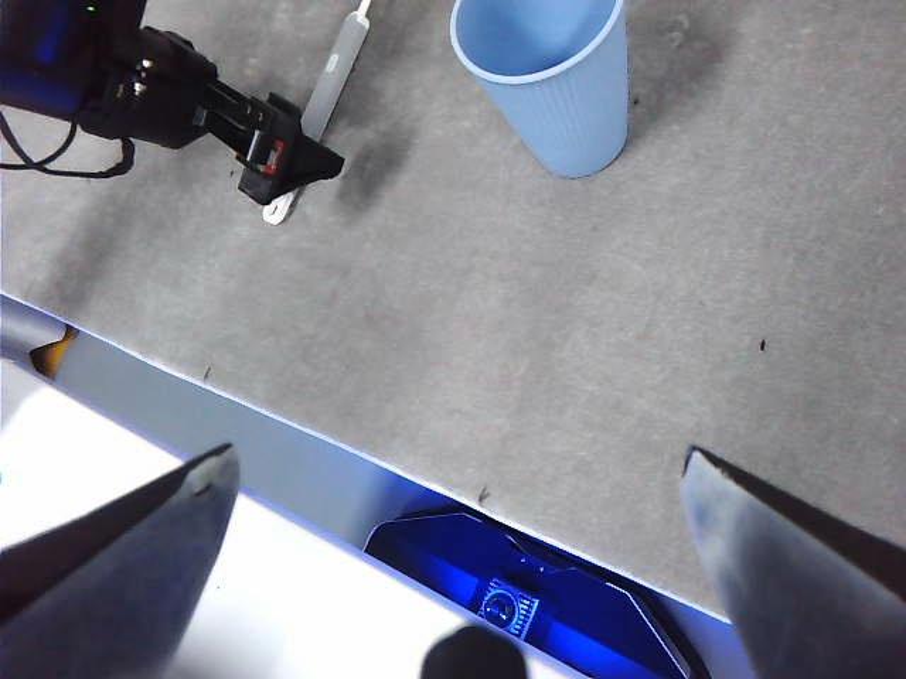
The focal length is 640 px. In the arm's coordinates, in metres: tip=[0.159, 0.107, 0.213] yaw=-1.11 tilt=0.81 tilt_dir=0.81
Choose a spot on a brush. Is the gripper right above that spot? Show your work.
Brush: pixel (336, 72)
Where the gripper would land: (601, 539)
Gap right in the image ~ -0.169 m
Gap up in the image ~ 0.330 m
Image right, in the arm's axes = (cos(yaw), sin(yaw)) = (cos(-1.11), sin(-1.11)) = (0.445, -0.896)
Image up, in the arm's axes = (-sin(yaw), cos(yaw)) = (0.896, 0.445)
Move = gap right * image right + gap up * image up = -0.169 * (0.445, -0.896) + 0.330 * (0.896, 0.445) = (0.220, 0.298) m
Target = tip + move = (0.159, 0.107) + (0.220, 0.298) = (0.379, 0.405) m
Distance to move = sqrt(0.220**2 + 0.298**2) = 0.370 m
Lined up (within 0.02 m)? 0.370 >= 0.02, so no
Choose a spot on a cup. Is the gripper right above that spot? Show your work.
Cup: pixel (545, 78)
Where the gripper would land: (601, 539)
Gap right in the image ~ 0.004 m
Gap up in the image ~ 0.186 m
Image right, in the arm's axes = (cos(yaw), sin(yaw)) = (cos(-1.11), sin(-1.11)) = (0.445, -0.896)
Image up, in the arm's axes = (-sin(yaw), cos(yaw)) = (0.896, 0.445)
Move = gap right * image right + gap up * image up = 0.004 * (0.445, -0.896) + 0.186 * (0.896, 0.445) = (0.168, 0.079) m
Target = tip + move = (0.159, 0.107) + (0.168, 0.079) = (0.327, 0.186) m
Distance to move = sqrt(0.168**2 + 0.079**2) = 0.186 m
Lined up (within 0.02 m)? 0.186 >= 0.02, so no
